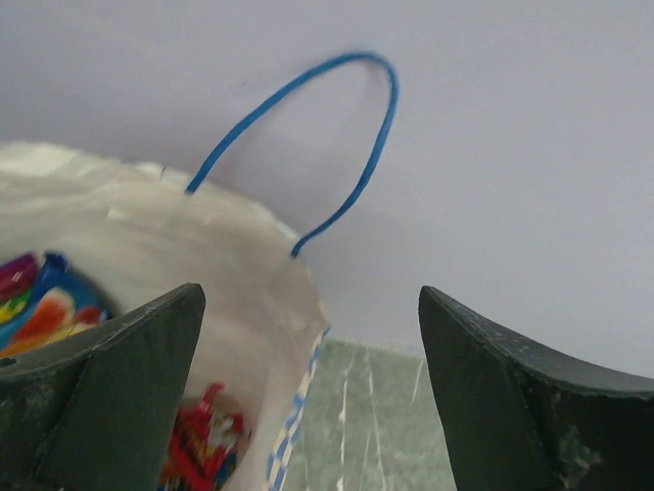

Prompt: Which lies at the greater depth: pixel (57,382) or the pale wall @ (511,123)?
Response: The pale wall @ (511,123) is further.

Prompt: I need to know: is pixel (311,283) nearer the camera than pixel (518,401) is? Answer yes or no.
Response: no

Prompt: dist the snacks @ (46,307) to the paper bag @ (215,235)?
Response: Somewhere around 12.2 centimeters.

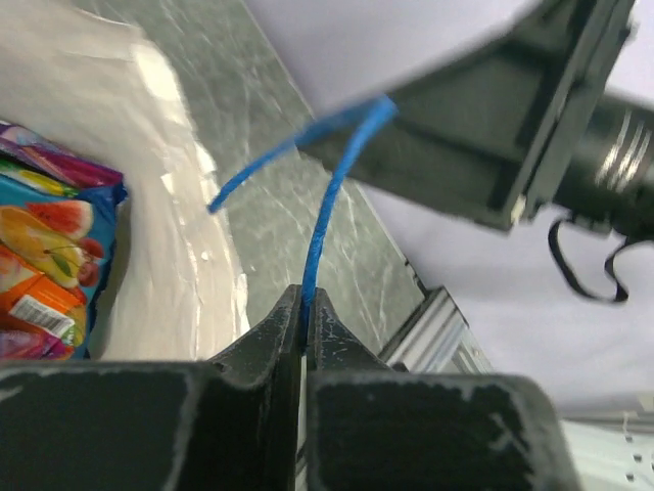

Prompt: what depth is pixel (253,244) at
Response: Roughly 52.6 centimeters.

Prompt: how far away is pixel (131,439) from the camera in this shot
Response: I'd estimate 3.1 centimeters.

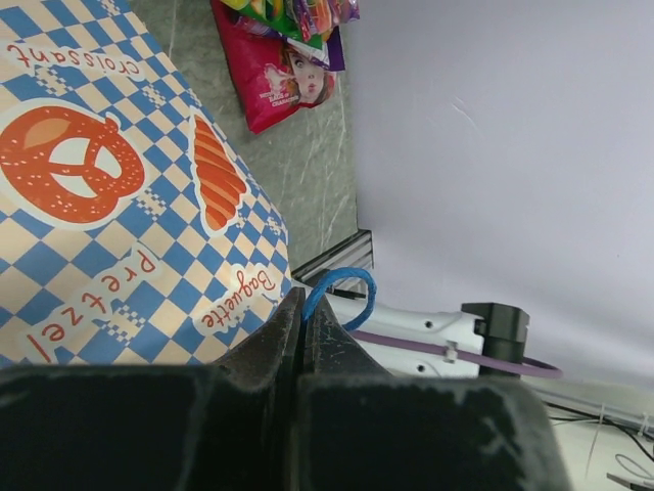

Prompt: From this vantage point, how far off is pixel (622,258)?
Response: Approximately 69.3 centimeters.

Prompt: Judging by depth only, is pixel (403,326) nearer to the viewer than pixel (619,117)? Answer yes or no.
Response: yes

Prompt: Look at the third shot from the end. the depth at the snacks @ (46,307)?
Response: Somewhere near 26.0 centimeters.

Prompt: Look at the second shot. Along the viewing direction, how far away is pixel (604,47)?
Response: 12.5 centimeters, roughly.

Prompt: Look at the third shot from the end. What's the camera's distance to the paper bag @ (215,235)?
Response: 26.0 centimeters, roughly.

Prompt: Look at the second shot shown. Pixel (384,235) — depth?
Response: The camera is 69.3 centimeters from pixel (384,235).

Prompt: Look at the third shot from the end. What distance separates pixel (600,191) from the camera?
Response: It's roughly 25.1 centimeters from the lens.

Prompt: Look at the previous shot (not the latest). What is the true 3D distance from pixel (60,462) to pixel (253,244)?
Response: I'd say 50.2 centimeters.

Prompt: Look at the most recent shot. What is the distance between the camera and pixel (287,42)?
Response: Maybe 50.4 centimeters.

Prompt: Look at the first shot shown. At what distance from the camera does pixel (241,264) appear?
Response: Pixel (241,264) sits about 27.3 centimeters away.

